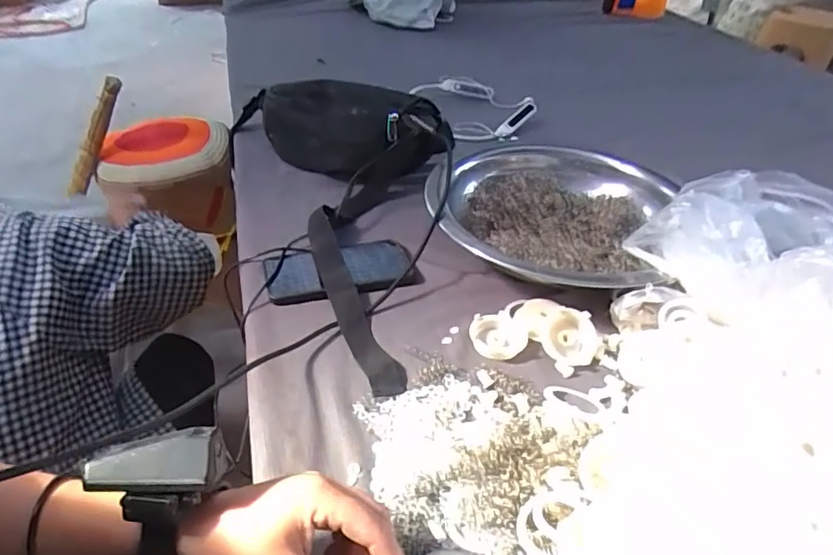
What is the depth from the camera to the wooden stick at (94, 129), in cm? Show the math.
Opposite edges: (114, 76), (74, 197)
Actual size parallel to the image plane ≈ 28.7 cm
Apparent size = √((114 − 74)² + (197 − 76)²) = 127 px
Focal length ≈ 540 px
Distance = focal length × actual size / apparent size = 540 × 28.7 / 127 = 122.0 cm
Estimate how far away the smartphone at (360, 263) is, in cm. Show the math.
Opposite edges: (265, 282), (410, 260)
Actual size parallel to the image plane ≈ 16.5 cm
Apparent size = √((410 − 265)² + (282 − 260)²) = 147 px
Distance = focal length × actual size / apparent size = 540 × 16.5 / 147 = 60.6 cm
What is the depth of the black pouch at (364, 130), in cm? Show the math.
Opposite edges: (262, 121), (444, 141)
Actual size parallel to the image plane ≈ 26.5 cm
Apparent size = √((444 − 262)² + (141 − 121)²) = 183 px
Distance = focal length × actual size / apparent size = 540 × 26.5 / 183 = 78.2 cm
